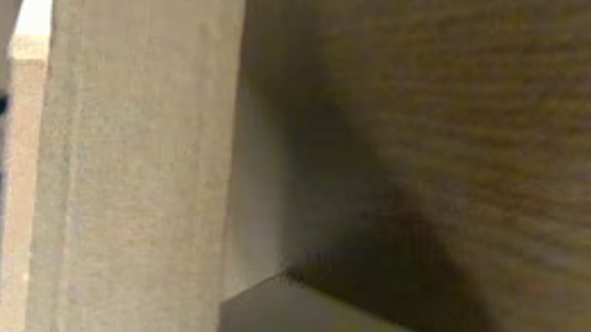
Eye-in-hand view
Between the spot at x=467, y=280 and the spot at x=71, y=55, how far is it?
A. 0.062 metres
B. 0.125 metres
B

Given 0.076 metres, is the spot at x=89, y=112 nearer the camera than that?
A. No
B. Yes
A

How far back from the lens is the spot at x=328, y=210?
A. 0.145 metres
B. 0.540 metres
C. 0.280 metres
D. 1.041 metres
C

